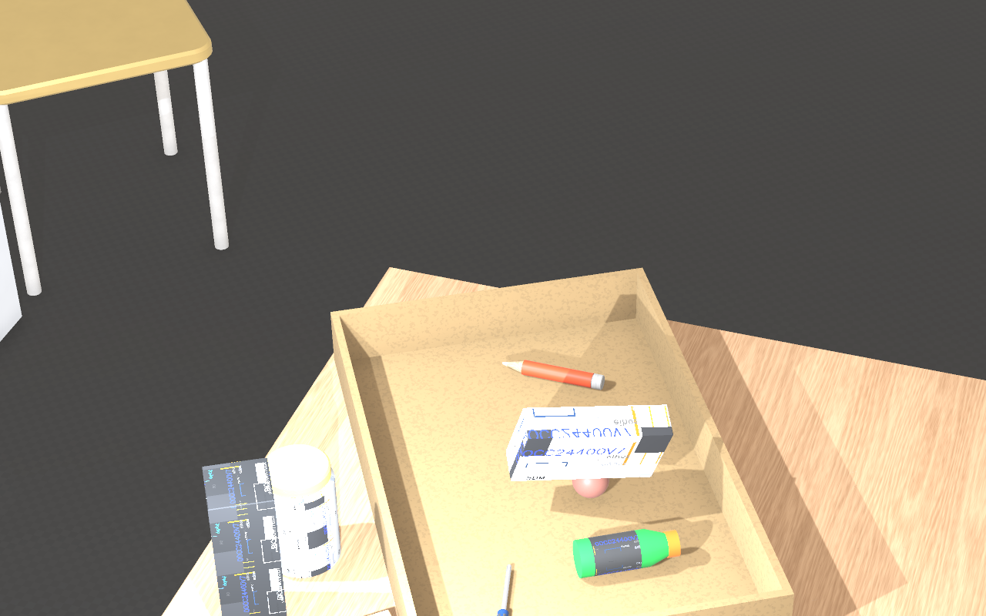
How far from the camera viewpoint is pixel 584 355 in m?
2.653

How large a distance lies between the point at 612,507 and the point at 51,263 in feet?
6.753

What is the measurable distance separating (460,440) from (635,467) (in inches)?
9.34

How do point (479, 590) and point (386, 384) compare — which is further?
point (386, 384)

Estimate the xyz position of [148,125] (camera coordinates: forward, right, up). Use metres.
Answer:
(4.600, -0.751, 0.399)

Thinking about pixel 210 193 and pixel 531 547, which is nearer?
pixel 531 547

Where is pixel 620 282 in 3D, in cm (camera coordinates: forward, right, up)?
(267.2, 16.1, 3.3)

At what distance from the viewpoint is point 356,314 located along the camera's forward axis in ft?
8.577

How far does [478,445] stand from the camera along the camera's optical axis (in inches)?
99.13

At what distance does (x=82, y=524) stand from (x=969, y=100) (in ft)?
7.164

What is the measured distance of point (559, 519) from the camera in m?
2.412

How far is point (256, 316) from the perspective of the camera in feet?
13.244

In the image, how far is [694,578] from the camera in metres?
2.331

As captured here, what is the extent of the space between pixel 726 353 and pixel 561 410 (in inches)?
15.40

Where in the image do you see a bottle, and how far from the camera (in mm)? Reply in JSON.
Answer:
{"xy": [623, 551], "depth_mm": 2314}

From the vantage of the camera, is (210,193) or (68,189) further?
(68,189)

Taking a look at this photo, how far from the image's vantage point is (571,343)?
267.2 centimetres

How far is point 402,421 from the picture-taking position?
2.556 m
